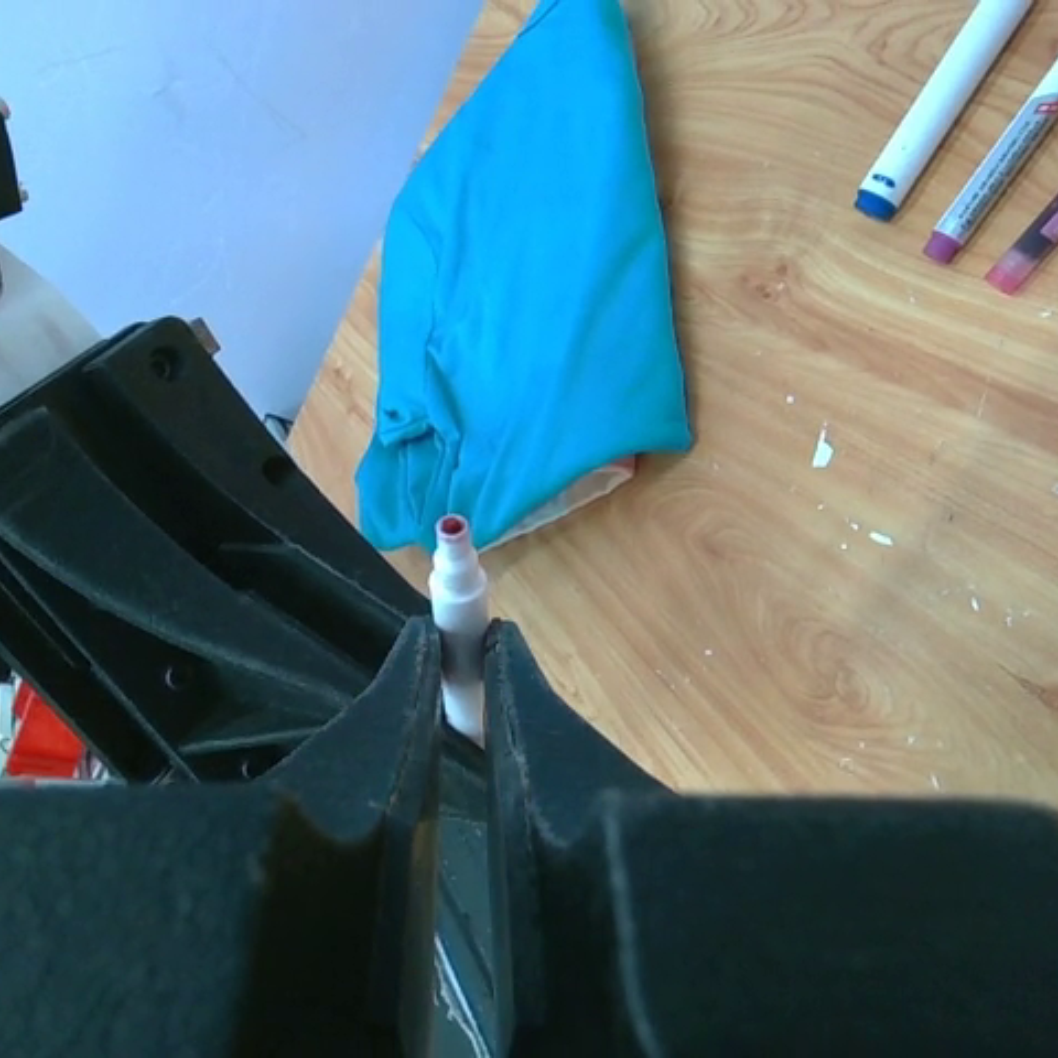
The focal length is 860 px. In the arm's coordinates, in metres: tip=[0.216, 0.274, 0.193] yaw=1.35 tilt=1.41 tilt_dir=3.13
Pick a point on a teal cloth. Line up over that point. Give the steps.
Teal cloth: pixel (530, 353)
Going straight down, the gripper lands at: (941, 757)
Offset right in the picture: about -0.145 m
Offset up in the picture: about 0.218 m
Picture right, in the arm's axes = (cos(yaw), sin(yaw)) = (cos(1.35), sin(1.35)) = (0.219, 0.976)
Picture up, in the arm's axes = (-sin(yaw), cos(yaw)) = (-0.976, 0.219)
Move = offset right * picture right + offset up * picture up = -0.145 * (0.219, 0.976) + 0.218 * (-0.976, 0.219) = (-0.245, -0.094) m
New position = tip + move = (0.216, 0.274) + (-0.245, -0.094) = (-0.029, 0.180) m
Distance to move = sqrt((-0.245)^2 + (-0.094)^2) = 0.262 m
Lined up to begin with (within 0.02 m)? 0.262 >= 0.02, so no
